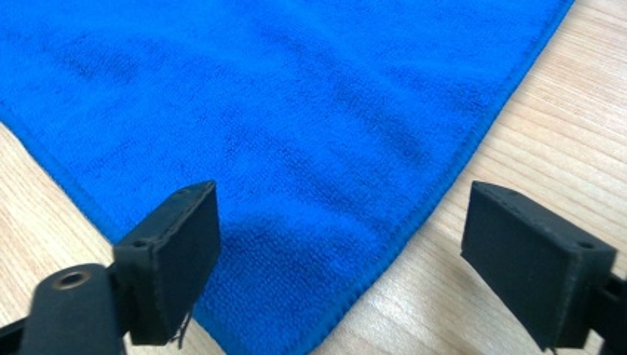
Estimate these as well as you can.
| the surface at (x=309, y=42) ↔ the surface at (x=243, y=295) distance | 5 inches |
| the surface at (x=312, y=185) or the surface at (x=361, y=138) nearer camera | the surface at (x=312, y=185) |
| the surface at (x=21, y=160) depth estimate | 5 inches |
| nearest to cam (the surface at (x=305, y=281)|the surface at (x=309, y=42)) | the surface at (x=305, y=281) |
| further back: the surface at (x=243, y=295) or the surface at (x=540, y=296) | the surface at (x=243, y=295) |
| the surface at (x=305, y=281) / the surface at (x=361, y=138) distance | 3 inches |
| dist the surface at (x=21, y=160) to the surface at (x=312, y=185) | 5 inches |
